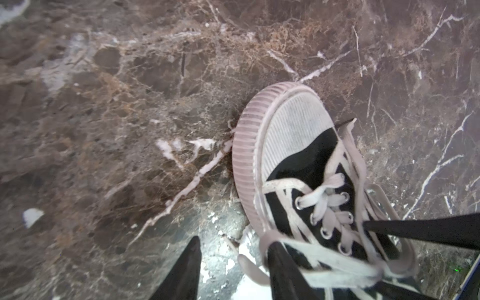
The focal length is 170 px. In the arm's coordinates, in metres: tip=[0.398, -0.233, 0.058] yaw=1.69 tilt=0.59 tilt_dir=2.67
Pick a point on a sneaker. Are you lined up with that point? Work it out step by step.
Sneaker: at (309, 196)
Where the gripper would land: (211, 216)
Error right in the picture: about 0.062 m
Error up in the picture: about 0.019 m
Picture right, in the arm's axes = (cos(yaw), sin(yaw)) = (cos(1.69), sin(1.69)) = (-0.119, 0.993)
Picture up, in the arm's axes = (-sin(yaw), cos(yaw)) = (-0.993, -0.119)
Move = error right * picture right + error up * picture up = 0.062 * (-0.119, 0.993) + 0.019 * (-0.993, -0.119) = (-0.026, 0.059) m
Goal = tip + move = (0.398, -0.233) + (-0.026, 0.059) = (0.372, -0.174) m
Length of the move = sqrt((-0.026)^2 + 0.059^2) = 0.064 m
Lined up (within 0.02 m)? 0.064 >= 0.02, so no
